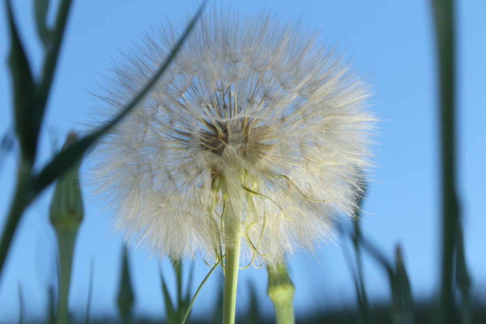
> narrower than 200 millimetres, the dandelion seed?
Yes
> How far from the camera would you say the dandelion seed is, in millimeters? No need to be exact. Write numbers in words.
Two hundred twenty-five millimetres
